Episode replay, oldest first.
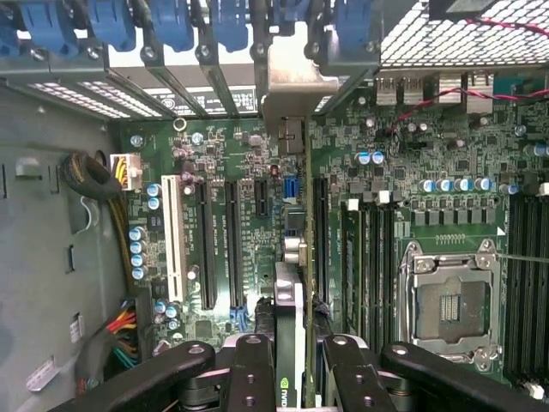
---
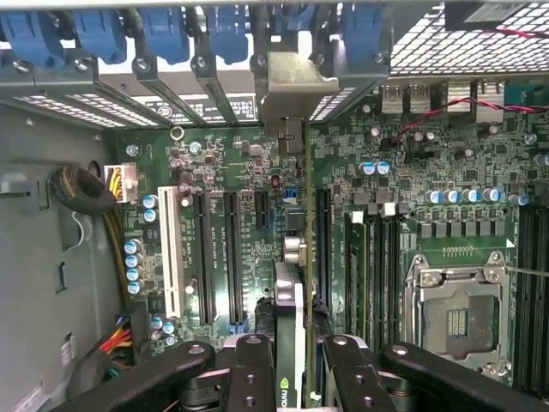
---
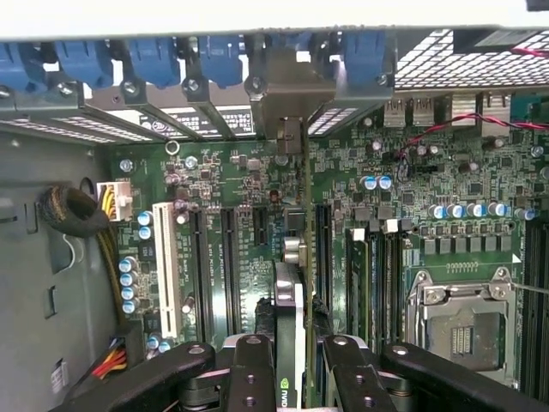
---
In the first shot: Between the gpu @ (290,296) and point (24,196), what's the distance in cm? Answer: 12.5 cm
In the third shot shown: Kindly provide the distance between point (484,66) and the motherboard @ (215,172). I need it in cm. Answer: 15.4 cm
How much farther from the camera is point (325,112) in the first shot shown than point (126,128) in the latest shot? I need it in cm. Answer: 7.1 cm
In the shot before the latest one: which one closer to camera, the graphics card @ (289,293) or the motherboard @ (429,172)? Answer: the graphics card
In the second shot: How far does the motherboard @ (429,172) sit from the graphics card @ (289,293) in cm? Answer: 15.0 cm
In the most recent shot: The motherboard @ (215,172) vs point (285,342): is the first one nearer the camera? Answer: no
